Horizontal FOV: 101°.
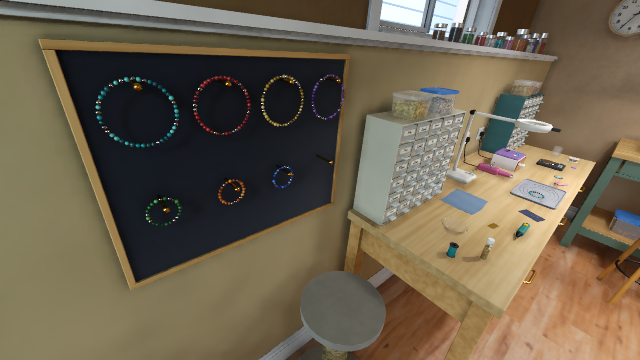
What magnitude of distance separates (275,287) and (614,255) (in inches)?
113.32

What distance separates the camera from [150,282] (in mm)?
677

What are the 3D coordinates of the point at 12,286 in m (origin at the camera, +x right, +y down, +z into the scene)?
(-0.596, 0.207, 0.513)

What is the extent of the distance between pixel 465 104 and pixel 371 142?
0.94 metres

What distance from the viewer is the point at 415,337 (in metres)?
1.46

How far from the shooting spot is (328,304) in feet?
3.04

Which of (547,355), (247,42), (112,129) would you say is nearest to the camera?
(112,129)

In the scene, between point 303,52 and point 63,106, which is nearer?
point 63,106

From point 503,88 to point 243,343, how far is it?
7.389 ft

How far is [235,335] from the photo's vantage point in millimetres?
1011

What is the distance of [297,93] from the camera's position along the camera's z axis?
2.472ft

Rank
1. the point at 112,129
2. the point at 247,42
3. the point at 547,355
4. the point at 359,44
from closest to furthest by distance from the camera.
the point at 112,129 → the point at 247,42 → the point at 359,44 → the point at 547,355

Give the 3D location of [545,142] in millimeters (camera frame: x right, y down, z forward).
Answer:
(2281, -379, 2677)

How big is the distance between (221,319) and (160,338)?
0.19 metres

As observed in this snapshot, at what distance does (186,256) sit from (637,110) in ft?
11.17

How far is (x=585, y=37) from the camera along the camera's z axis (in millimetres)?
2295

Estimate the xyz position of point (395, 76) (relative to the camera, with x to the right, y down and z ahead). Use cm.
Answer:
(29.6, -40.6, 103.8)

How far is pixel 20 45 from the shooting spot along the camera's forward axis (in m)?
0.41

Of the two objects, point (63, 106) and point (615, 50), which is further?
point (615, 50)

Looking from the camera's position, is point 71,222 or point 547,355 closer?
point 71,222

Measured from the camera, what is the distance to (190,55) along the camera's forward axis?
54.6 cm

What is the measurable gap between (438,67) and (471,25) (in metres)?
1.21

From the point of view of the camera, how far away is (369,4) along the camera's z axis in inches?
45.89
